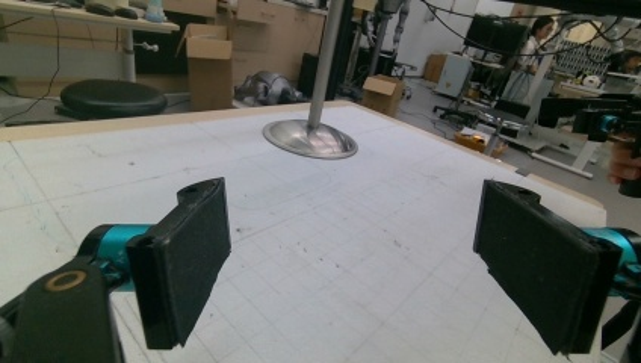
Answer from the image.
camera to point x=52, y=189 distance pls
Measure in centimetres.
Roughly 27.9cm from the viewpoint.
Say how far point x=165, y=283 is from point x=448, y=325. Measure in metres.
About 0.222m.
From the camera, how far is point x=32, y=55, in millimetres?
Point x=32, y=55 sits about 1537mm away.
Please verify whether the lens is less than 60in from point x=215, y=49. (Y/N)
N.
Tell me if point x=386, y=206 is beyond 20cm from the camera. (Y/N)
Y.
